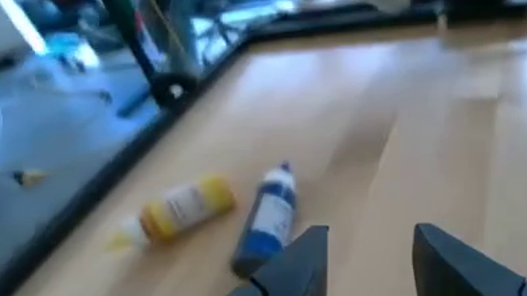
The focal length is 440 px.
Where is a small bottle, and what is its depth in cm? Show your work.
Pixel: (264, 239)
Opposite edges: (250, 214), (290, 230)
Span in the image = sqrt((290 - 250)^2 + (230 - 214)^2) = 43 px
True span: about 3.3 cm
Distance = focal length * true span / span in the image = 440 * 3.3 / 43 = 33.8 cm
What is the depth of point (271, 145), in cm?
46.4
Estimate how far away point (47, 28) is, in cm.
416.8
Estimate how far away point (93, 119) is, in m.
2.99
